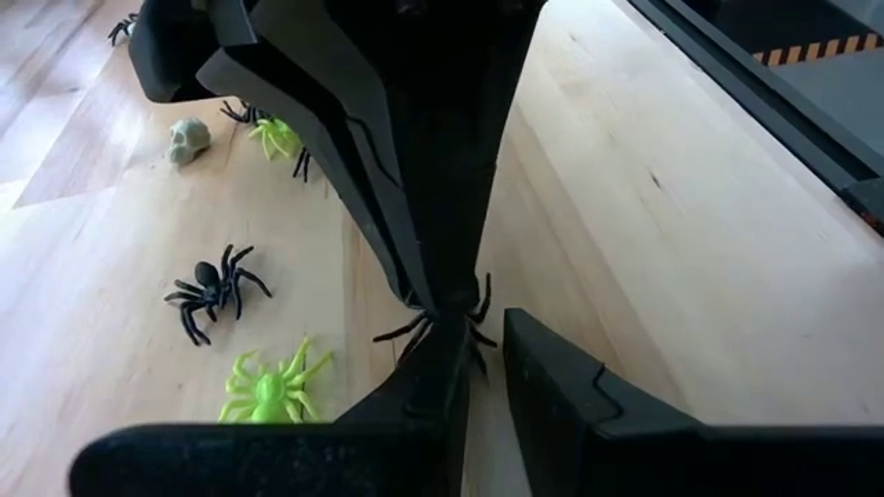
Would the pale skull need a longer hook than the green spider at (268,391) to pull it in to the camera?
Yes.
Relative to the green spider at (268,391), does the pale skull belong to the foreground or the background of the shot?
The background.
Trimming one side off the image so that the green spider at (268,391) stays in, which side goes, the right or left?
Right.
